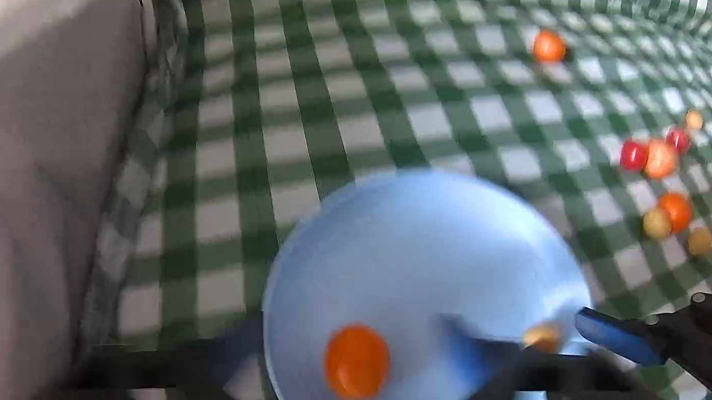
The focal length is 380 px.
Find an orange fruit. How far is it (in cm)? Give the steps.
Position in the image: (358, 362)
Endpoints: (322, 362), (390, 362)
Size in pixels = 390 − 322 = 68 px
Actual size ≈ 3.6 cm
Depth = focal length × actual size ÷ size in pixels = 380 × 3.6 ÷ 68 = 20.1 cm
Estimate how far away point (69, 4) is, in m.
0.19
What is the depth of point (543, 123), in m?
0.31
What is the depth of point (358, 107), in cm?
31.7
